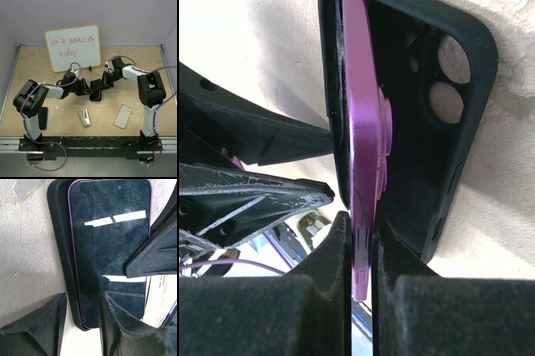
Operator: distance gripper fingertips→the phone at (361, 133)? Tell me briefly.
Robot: The separation between the fingertips and the phone at (361, 133) measures 0.078 m.
